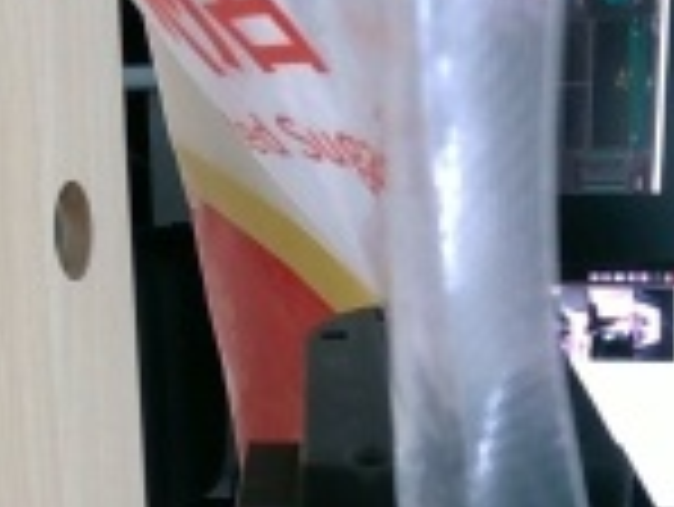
Are the camera and the point at x=327, y=491 separated by more than 0.04 m?
=> Yes
Depth estimate for the point at x=364, y=504, please. (Unit: meters) Reply in plain English.
=> Approximately 0.08 m.
how far away is the point at x=671, y=20 from the camera in this shot
(Unit: meters) Reply in plain English.
=> Roughly 1.65 m from the viewpoint.
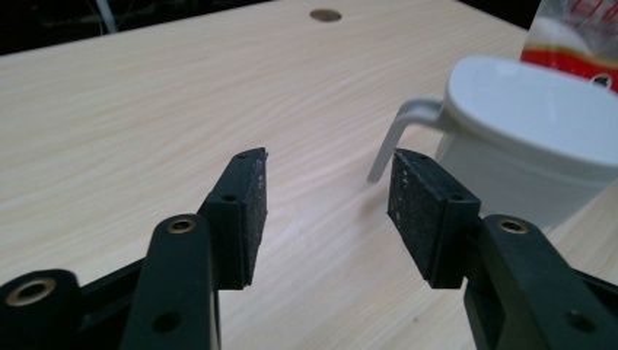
Are the camera and the point at x=124, y=111 separated by more than 0.1 m?
=> Yes
Depth estimate for the point at x=152, y=24, please. (Unit: meters) Reply in plain English.
=> Approximately 1.65 m.
how far away is the point at x=127, y=207 from the camera in this shot
(Unit: meters) Reply in plain English.
=> Roughly 0.23 m from the viewpoint.
